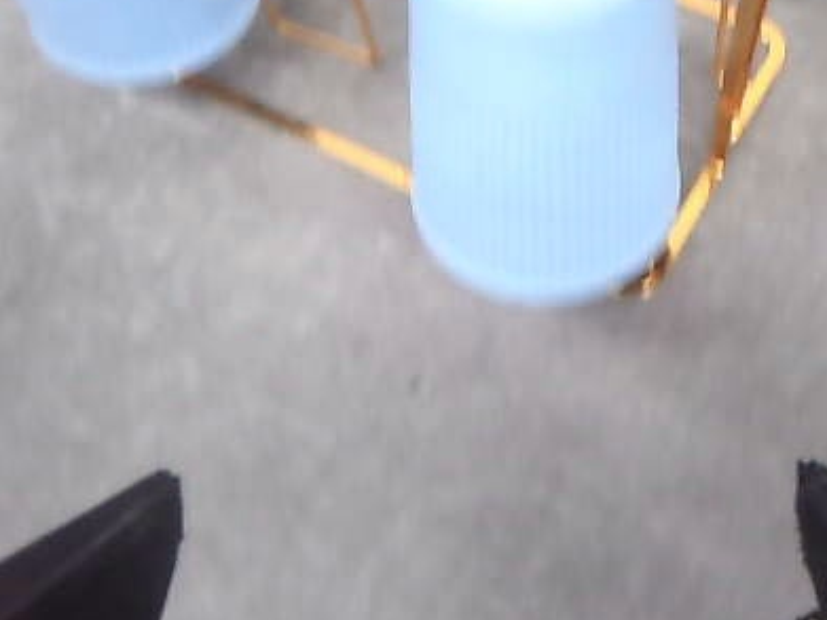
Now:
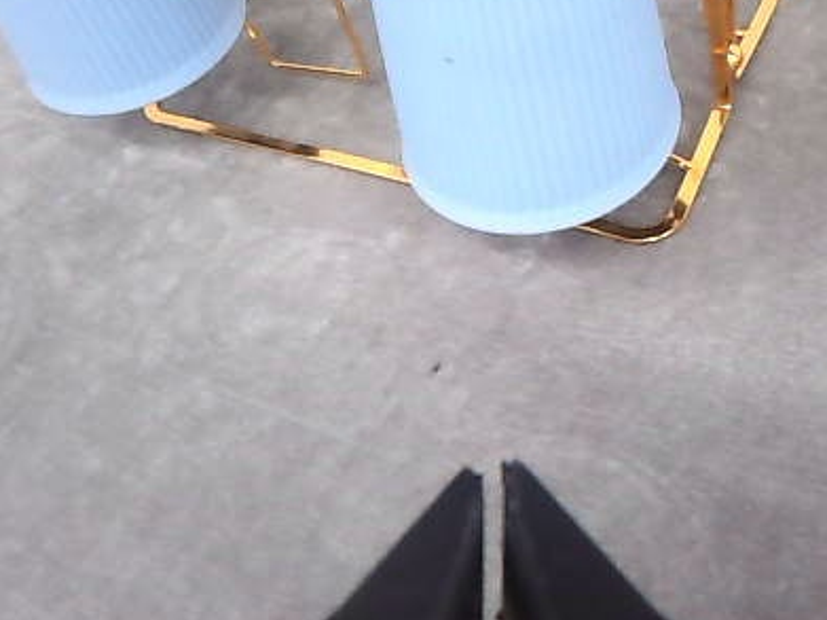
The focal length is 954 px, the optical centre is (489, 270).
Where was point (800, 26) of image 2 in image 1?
[801, 88]
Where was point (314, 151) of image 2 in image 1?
[314, 132]
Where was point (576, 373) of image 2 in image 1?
[544, 414]
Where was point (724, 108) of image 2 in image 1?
[717, 167]
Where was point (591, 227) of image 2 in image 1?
hidden
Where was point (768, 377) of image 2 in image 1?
[715, 448]
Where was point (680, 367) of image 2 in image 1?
[638, 424]
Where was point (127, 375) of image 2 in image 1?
[116, 342]
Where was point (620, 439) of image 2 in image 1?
[576, 485]
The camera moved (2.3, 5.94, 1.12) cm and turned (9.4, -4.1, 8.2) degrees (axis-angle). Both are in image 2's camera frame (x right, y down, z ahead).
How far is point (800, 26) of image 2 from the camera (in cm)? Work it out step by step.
Match in image 1: (801, 88)
Lens distortion: small
With the camera's turn undone = (801, 88) rotated by (-9.4, 4.1, -8.2) degrees = (852, 196)
Shift in y = 196 - 26 = 170 px
Pixels from centre = 196 - 270 = -74 px
Depth = (focal length * move down - pixels from centre * move ahead) / shift = (954 * 5.94 - (-74) * 1.12) / 170 = (5666.76 - (-82.88)) / 170 = 5749.64 / 170 = 33.8 cm
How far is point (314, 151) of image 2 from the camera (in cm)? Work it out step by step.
Match in image 1: (314, 132)
Lens distortion: small
With the camera's turn undone = (314, 132) rotated by (-9.4, 4.1, -8.2) degrees = (378, 311)
Shift in y = 311 - 151 = 160 px
Pixels from centre = 311 - 270 = 41 px
Depth = (focal length * move down - pixels from centre * move ahead) / shift = (954 * 5.94 - 41 * 1.12) / 160 = (5666.76 - 45.92) / 160 = 5620.84 / 160 = 35.1 cm
